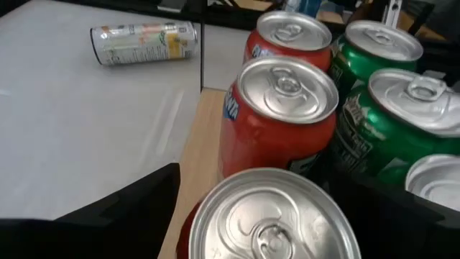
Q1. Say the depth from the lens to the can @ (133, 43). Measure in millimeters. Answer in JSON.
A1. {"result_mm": 356}

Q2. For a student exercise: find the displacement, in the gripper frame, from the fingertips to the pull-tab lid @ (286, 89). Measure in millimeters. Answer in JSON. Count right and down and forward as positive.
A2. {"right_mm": 19, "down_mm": -34, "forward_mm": 29}

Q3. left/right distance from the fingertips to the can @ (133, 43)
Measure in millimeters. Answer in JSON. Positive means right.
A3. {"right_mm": -163}

